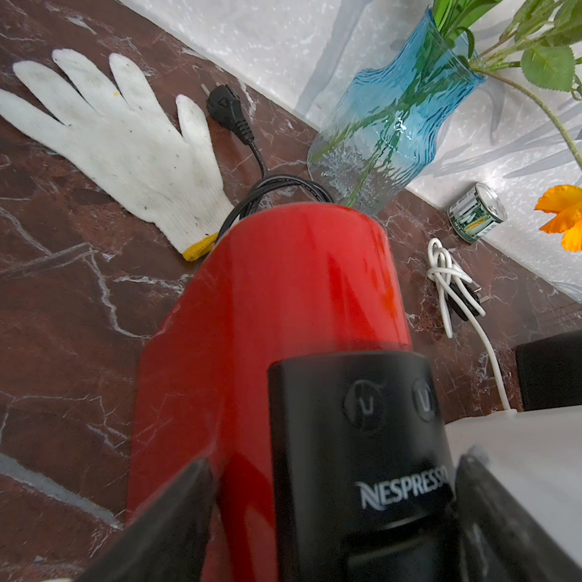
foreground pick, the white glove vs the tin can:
white glove
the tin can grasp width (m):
0.091
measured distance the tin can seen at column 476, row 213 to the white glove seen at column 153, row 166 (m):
0.466
